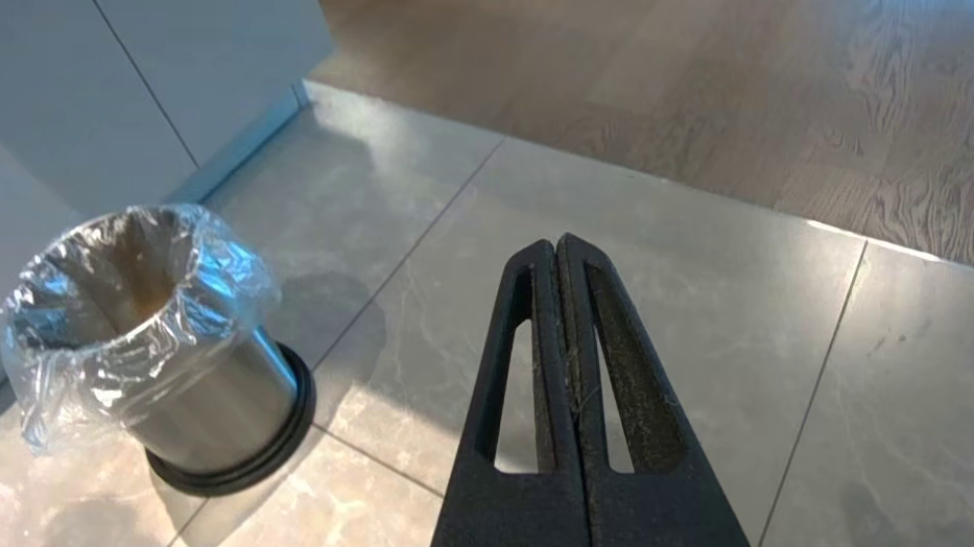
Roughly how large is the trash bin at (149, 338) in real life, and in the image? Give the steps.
Physical span: about 34.4 cm
Edges: (116, 213), (190, 492)
Span in the image = sqrt((190 - 116)^2 + (492 - 213)^2) = 289 px
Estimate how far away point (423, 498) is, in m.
0.78
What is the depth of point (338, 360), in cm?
91.3
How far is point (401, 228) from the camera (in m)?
1.05
